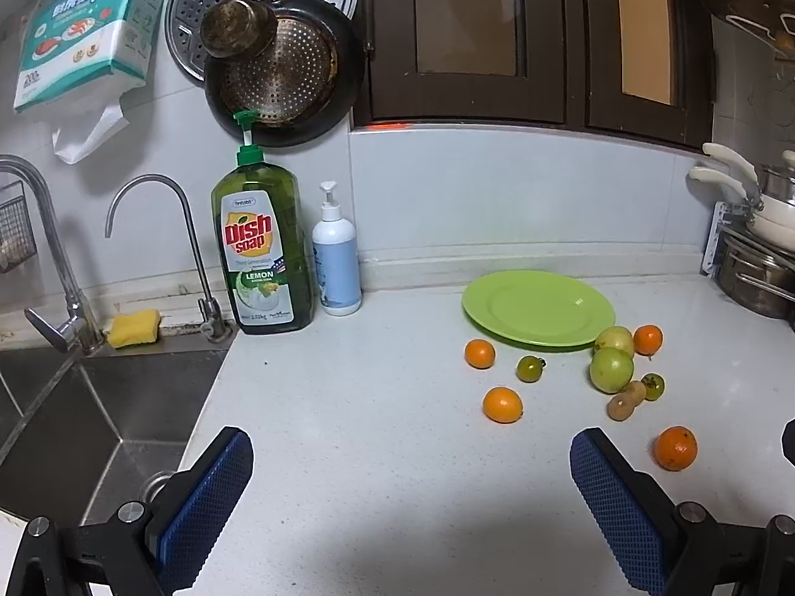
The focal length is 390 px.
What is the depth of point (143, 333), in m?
0.508
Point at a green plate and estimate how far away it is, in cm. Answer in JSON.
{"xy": [543, 309], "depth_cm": 53.6}
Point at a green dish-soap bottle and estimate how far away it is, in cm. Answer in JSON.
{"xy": [256, 204], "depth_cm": 41.7}
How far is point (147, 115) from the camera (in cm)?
43.2
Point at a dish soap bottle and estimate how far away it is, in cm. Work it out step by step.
Position in the image: (337, 260)
Opposite edges: (313, 250), (356, 247)
Apparent size = √((356 - 313)² + (250 - 247)²) = 43 px
True size ≈ 5.8 cm
Distance from the camera = focal length × true size / apparent size = 390 × 5.8 / 43 = 52.6 cm
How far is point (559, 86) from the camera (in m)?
0.547
